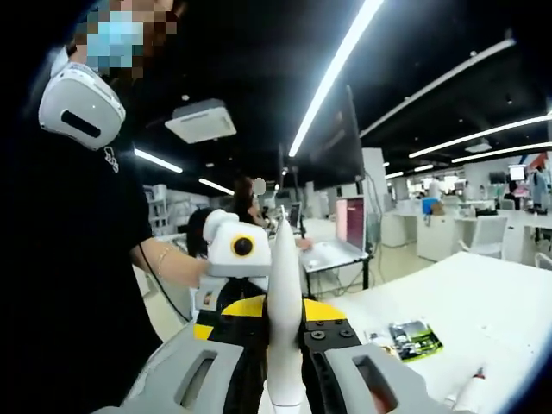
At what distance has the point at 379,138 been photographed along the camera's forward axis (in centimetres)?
407.8

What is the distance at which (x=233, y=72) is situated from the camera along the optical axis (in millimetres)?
1721

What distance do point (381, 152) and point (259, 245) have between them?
5.490 meters

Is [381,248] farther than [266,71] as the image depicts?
Yes

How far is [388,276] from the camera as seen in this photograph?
213.6cm

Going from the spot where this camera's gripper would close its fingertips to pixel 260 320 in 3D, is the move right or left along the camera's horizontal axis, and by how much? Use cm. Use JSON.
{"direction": "left", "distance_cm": 2.4}

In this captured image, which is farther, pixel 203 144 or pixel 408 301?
pixel 203 144

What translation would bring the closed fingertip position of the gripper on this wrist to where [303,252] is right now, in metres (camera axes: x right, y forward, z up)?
(0.070, 0.785, -0.131)

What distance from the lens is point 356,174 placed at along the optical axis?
0.557 meters

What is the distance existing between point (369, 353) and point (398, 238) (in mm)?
4066

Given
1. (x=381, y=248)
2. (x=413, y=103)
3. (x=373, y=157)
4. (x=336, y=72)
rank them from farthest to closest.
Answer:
1. (x=373, y=157)
2. (x=381, y=248)
3. (x=413, y=103)
4. (x=336, y=72)

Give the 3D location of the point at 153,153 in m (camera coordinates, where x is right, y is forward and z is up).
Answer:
(-3.187, 3.325, 1.478)

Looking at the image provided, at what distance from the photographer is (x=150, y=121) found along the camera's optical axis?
217.0cm

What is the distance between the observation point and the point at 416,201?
2.653 meters

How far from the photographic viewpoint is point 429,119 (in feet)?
8.817

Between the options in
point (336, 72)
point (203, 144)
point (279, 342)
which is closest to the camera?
point (279, 342)

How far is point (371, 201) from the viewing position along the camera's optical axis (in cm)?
403.8

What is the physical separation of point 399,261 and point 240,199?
8.592 feet

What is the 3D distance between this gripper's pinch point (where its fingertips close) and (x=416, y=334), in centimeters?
45.1

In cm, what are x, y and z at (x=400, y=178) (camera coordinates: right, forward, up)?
(365.9, 499.9, 118.6)

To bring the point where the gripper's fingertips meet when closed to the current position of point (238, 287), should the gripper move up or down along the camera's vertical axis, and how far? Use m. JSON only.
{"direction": "down", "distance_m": 0.043}

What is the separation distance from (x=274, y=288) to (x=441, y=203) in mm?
3139

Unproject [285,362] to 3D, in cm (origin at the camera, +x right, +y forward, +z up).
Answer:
(-0.1, 8.0, -8.4)

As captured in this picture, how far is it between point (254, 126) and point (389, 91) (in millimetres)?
2598

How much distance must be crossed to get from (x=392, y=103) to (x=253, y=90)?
96.42 inches

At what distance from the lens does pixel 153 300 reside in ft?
7.012

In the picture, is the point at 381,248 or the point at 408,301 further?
the point at 381,248
